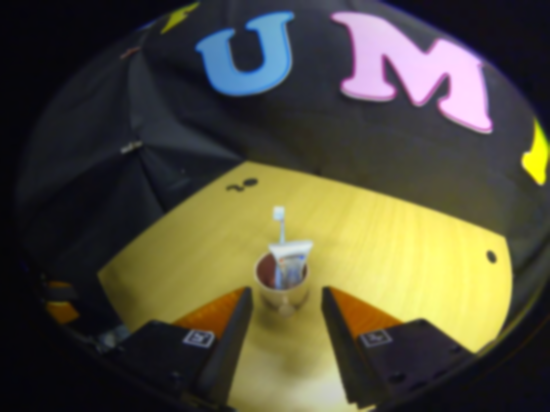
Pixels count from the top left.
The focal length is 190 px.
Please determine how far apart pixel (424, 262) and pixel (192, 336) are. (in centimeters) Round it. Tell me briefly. Straight line: 47 cm.
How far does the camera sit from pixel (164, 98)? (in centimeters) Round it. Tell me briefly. 52 cm, roughly.
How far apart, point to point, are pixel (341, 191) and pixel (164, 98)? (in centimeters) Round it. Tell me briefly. 80 cm
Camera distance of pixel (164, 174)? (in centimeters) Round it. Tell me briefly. Close to 76 cm.
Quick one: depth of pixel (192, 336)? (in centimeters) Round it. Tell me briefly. 6 cm from the camera.
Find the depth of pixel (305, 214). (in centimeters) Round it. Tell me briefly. Looks like 48 cm.
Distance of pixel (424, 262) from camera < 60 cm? Yes
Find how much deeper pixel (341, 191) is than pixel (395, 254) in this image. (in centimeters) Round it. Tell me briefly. That's about 21 cm.
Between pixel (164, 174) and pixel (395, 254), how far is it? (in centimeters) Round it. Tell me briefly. 96 cm
